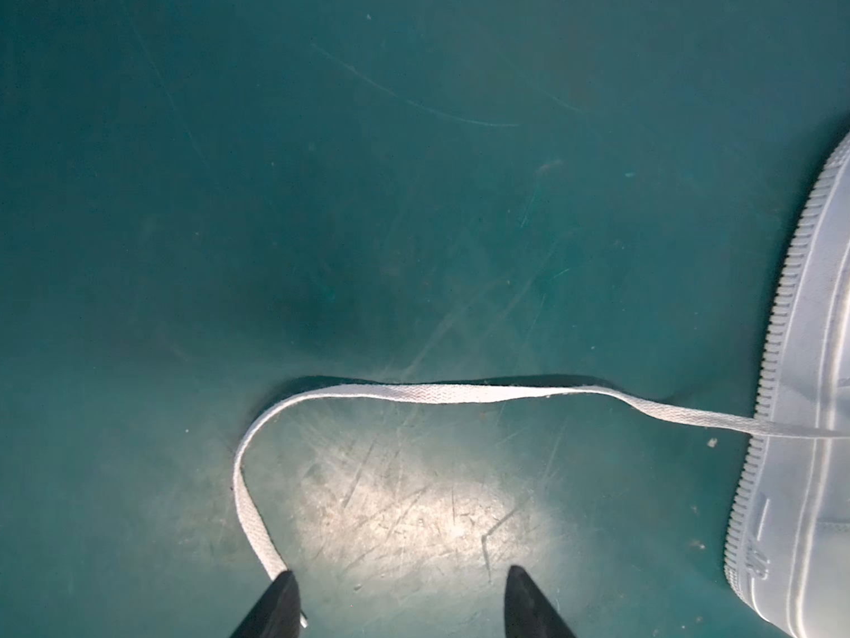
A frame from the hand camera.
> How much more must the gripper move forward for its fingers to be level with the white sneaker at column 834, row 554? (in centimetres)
6.1cm
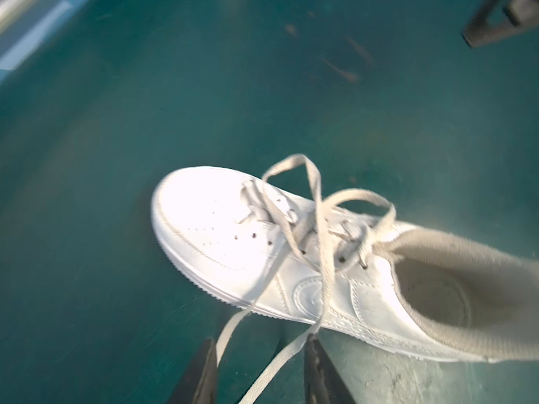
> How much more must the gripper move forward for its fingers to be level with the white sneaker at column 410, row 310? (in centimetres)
4.8cm
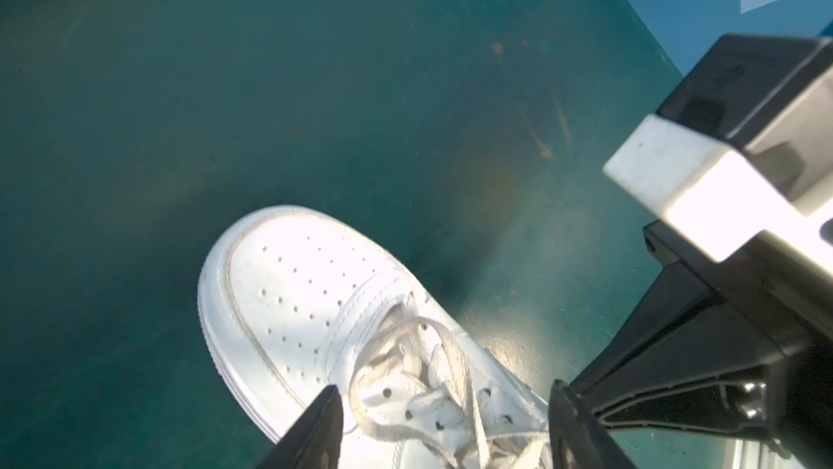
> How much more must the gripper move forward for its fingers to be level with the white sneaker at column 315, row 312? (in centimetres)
4.7cm
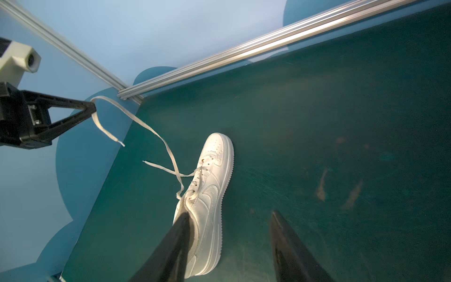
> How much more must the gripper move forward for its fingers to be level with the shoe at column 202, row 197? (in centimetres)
15.8cm
